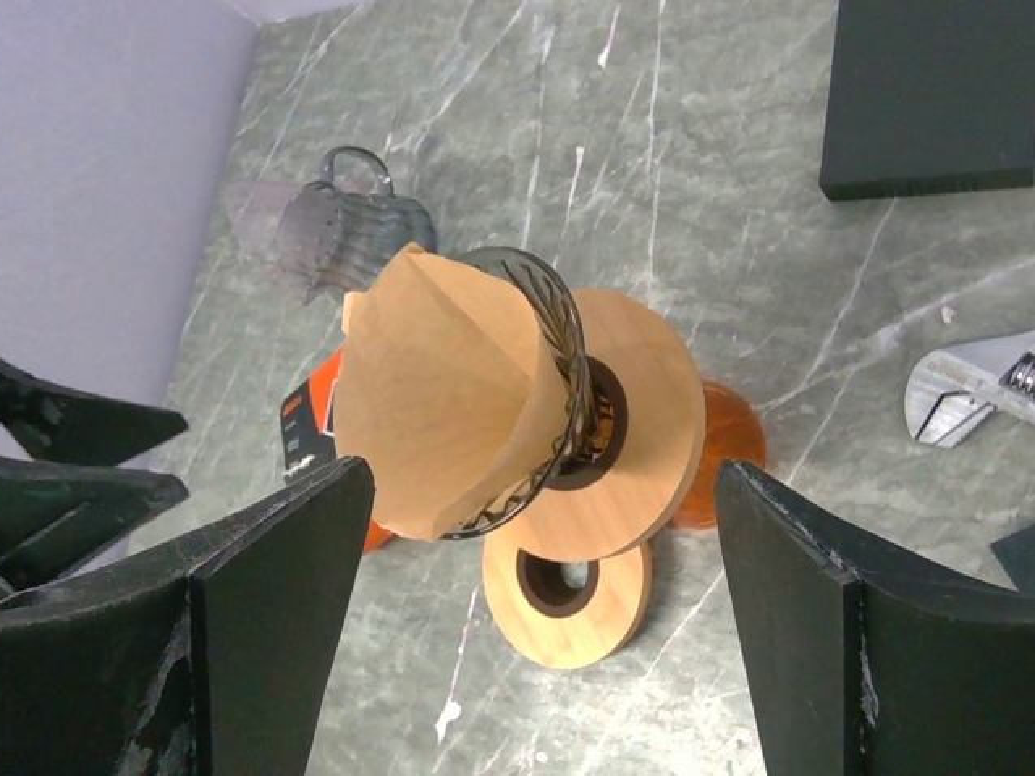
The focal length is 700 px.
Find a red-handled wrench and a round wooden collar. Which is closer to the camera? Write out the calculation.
Red-handled wrench: pixel (1018, 375), depth ≈ 32.7 cm
Round wooden collar: pixel (584, 524), depth ≈ 29.6 cm
Compare the depths: 29.6 < 32.7
Closer: round wooden collar
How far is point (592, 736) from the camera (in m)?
0.43
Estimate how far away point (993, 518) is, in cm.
33.5
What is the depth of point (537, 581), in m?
0.45
